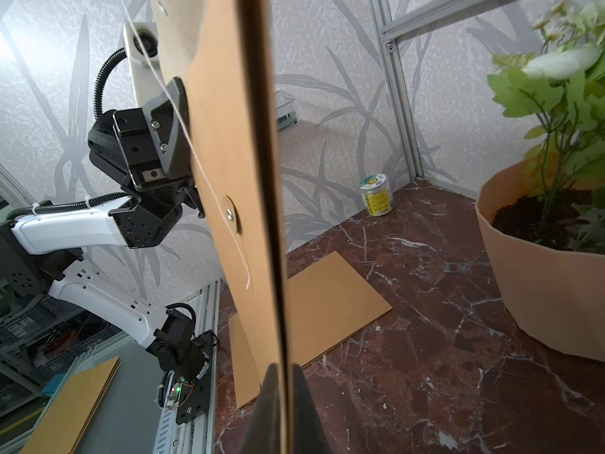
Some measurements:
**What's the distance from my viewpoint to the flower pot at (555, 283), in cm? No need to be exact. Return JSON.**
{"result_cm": 29}

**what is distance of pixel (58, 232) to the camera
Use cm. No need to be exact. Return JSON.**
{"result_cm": 35}

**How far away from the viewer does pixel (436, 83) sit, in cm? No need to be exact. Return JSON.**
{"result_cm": 64}

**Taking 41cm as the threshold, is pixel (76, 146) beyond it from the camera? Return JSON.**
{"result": true}

